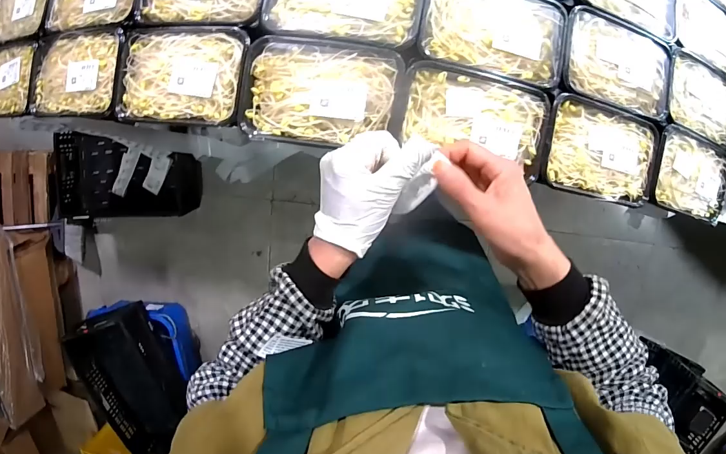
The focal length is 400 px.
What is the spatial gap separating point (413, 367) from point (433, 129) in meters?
0.277

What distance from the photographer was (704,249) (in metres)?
1.422

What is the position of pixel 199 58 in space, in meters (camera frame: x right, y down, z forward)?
(-0.202, -0.204, 0.428)

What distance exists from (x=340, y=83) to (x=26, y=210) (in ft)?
5.529

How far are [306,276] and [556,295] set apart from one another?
23.0 centimetres

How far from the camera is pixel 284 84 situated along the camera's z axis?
43.2 cm

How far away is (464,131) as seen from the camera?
44.0 centimetres

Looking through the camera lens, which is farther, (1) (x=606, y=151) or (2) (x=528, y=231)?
(1) (x=606, y=151)

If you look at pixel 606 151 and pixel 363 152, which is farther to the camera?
pixel 606 151

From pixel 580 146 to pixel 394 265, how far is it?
29.1 cm

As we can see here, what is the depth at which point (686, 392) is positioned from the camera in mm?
717

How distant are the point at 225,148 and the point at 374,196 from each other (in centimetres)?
110.1

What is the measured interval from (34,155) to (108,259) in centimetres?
58.6

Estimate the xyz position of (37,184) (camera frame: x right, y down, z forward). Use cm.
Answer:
(-134.3, -18.1, 123.0)

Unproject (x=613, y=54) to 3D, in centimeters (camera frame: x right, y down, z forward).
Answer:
(32.1, -22.8, 40.9)

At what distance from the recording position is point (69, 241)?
1290 mm

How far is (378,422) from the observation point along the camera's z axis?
0.754 feet

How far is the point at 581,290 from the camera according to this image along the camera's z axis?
32.1cm

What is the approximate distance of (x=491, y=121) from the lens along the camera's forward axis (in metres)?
0.435

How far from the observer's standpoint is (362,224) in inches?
12.47
